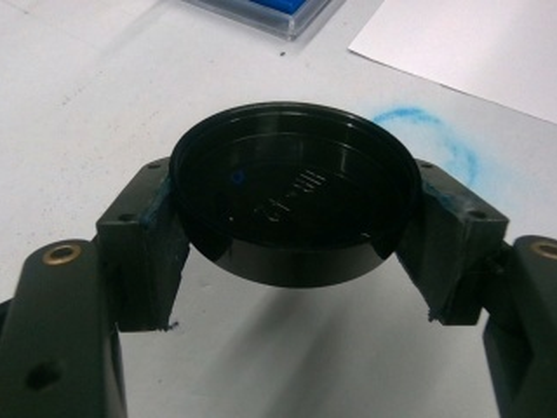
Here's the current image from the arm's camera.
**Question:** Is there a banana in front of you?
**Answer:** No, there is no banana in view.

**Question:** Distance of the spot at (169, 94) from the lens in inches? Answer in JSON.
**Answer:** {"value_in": 7.2}

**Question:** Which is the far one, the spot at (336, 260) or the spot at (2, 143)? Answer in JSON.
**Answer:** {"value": "spot at (2, 143)"}

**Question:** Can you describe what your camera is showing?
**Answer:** Two dark gripper jaws hold a shallow, round black object above a pale surface with a blue smudge on it.

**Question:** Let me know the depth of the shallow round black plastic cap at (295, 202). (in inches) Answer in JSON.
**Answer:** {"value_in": 4.0}

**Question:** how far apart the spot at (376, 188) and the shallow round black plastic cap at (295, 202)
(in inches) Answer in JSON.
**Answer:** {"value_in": 0.9}

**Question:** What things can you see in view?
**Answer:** Black round cap, gripper jaws, white paper, clear plastic container

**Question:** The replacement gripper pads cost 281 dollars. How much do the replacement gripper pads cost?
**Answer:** 281 dollars

